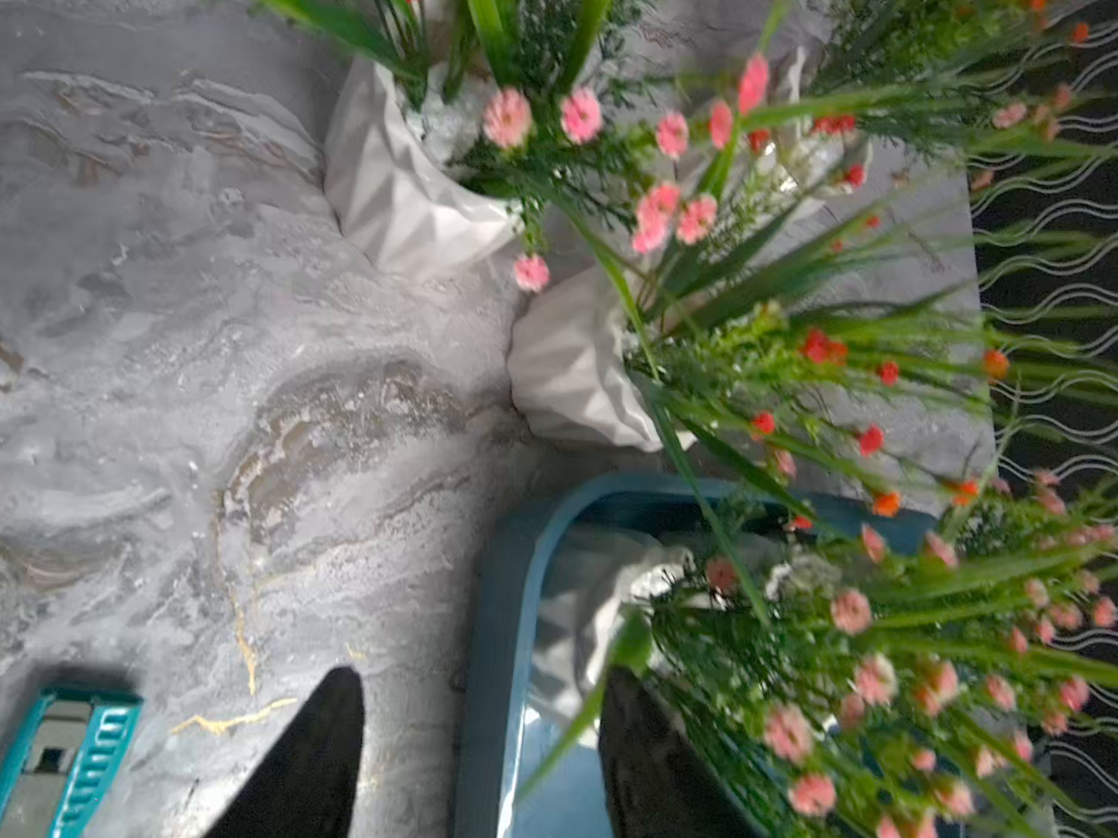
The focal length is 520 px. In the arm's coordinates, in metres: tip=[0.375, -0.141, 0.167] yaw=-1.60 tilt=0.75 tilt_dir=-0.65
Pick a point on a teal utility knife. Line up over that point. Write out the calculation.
Teal utility knife: pixel (69, 748)
Going straight down, the gripper lands at: (321, 574)
Gap right in the image ≈ -0.084 m
Gap up in the image ≈ -0.045 m
Image right, in the arm's axes = (cos(yaw), sin(yaw)) = (cos(-1.60), sin(-1.60)) = (-0.029, -1.000)
Image up, in the arm's axes = (-sin(yaw), cos(yaw)) = (1.000, -0.029)
Move = gap right × image right + gap up × image up = -0.084 × (-0.029, -1.000) + (-0.045) × (1.000, -0.029) = (-0.043, 0.085) m
Target = tip + move = (0.375, -0.141) + (-0.043, 0.085) = (0.332, -0.056) m
Length of the move = √((-0.043)² + 0.085²) = 0.095 m
Lined up already (within 0.02 m)? 0.095 ≥ 0.02, so no
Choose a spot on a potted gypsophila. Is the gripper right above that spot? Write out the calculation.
Potted gypsophila: pixel (410, 170)
Going straight down, the gripper lands at: (321, 574)
Gap right in the image ≈ 0.010 m
Gap up in the image ≈ 0.137 m
Image right, in the arm's axes = (cos(yaw), sin(yaw)) = (cos(-1.60), sin(-1.60)) = (-0.029, -1.000)
Image up, in the arm's axes = (-sin(yaw), cos(yaw)) = (1.000, -0.029)
Move = gap right × image right + gap up × image up = 0.010 × (-0.029, -1.000) + 0.137 × (1.000, -0.029) = (0.137, -0.014) m
Target = tip + move = (0.375, -0.141) + (0.137, -0.014) = (0.512, -0.155) m
Length of the move = √(0.137² + (-0.014)²) = 0.138 m
Lined up (within 0.02 m)? 0.138 ≥ 0.02, so no
